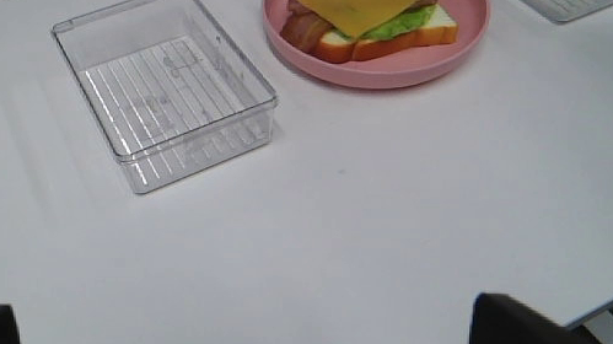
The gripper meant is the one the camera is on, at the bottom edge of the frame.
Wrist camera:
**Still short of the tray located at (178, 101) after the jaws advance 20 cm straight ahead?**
Yep.

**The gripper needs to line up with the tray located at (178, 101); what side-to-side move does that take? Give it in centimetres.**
Something like 4.9 cm to the left.

